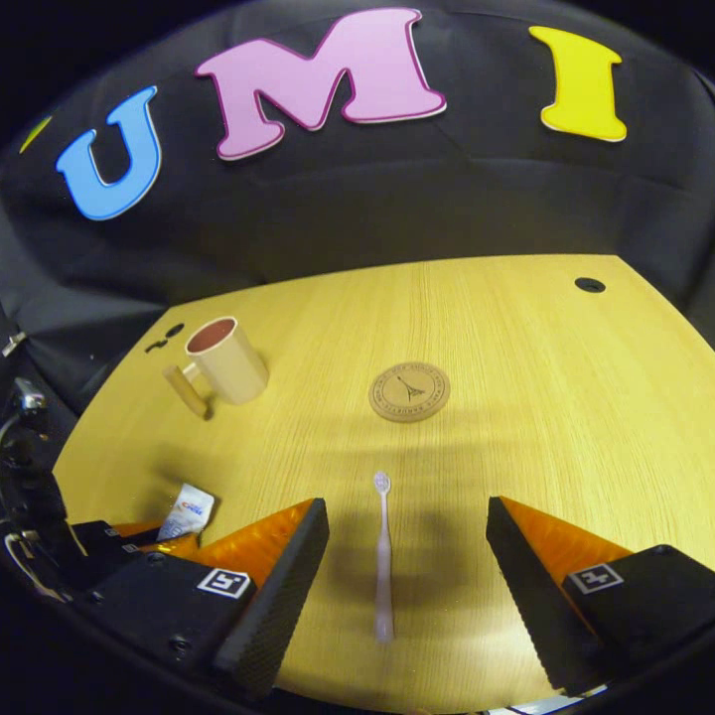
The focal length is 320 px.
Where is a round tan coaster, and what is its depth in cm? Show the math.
Position in the image: (411, 388)
Endpoints: (369, 392), (449, 392)
Apparent size = 449 - 369 = 80 px
Physical size ≈ 8.8 cm
Distance from the camera = focal length * physical size / apparent size = 320 * 8.8 / 80 = 35.2 cm
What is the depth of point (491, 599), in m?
0.17
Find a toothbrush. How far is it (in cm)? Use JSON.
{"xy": [379, 478], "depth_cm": 27.5}
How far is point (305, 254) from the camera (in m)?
0.56
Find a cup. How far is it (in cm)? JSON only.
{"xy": [225, 358], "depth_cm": 33.4}
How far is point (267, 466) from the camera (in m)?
0.30
